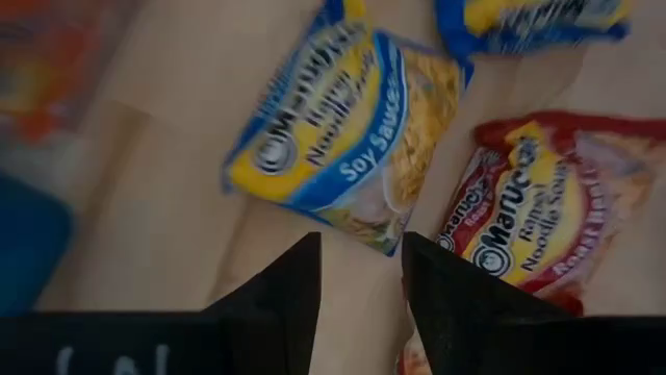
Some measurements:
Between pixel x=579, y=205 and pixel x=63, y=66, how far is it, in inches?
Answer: around 11.0 inches
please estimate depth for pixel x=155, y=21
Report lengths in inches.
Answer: around 7.5 inches
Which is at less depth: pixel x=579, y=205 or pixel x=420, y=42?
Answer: pixel x=579, y=205
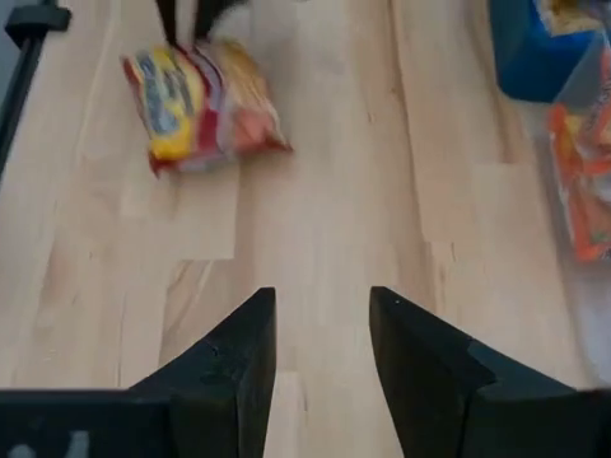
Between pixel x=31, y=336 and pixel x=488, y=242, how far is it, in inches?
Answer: around 12.9 inches
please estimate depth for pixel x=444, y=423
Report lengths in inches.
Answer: around 2.7 inches
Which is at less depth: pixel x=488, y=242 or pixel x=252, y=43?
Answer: pixel x=488, y=242
